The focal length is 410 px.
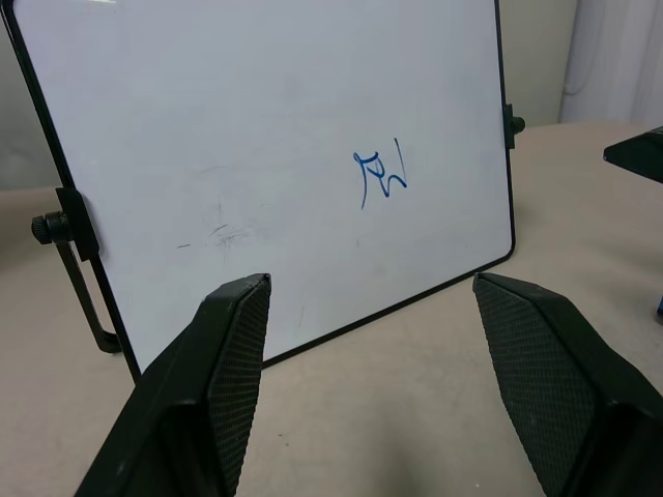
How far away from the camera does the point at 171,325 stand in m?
0.21

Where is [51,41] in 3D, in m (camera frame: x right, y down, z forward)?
(-0.118, -0.088, 0.170)

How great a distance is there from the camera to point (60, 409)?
8.52 inches

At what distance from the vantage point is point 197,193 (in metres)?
0.20

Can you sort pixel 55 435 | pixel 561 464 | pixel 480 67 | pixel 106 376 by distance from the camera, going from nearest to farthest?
pixel 561 464, pixel 55 435, pixel 106 376, pixel 480 67

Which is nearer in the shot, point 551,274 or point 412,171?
point 412,171

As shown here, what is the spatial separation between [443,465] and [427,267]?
13.6 cm

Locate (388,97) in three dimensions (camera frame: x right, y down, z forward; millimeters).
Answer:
(35, -94, 251)

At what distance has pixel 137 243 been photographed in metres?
0.20

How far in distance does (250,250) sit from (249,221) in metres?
0.02

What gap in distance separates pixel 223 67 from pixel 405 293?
17.6cm

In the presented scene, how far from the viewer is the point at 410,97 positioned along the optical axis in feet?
0.85

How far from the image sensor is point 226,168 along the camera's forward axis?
21.0cm

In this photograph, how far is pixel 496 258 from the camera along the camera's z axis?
318 mm

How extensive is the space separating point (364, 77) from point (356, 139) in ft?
0.12

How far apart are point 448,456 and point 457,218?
6.48 inches

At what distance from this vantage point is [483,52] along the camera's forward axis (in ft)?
0.93

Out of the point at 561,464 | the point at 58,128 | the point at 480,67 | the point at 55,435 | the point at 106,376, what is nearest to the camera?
the point at 561,464

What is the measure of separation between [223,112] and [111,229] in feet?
0.26

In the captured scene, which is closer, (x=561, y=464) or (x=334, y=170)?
(x=561, y=464)

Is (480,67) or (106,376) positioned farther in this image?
(480,67)

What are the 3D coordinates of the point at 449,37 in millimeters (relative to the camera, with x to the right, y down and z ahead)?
(77, -140, 267)

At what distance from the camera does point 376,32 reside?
0.24 meters
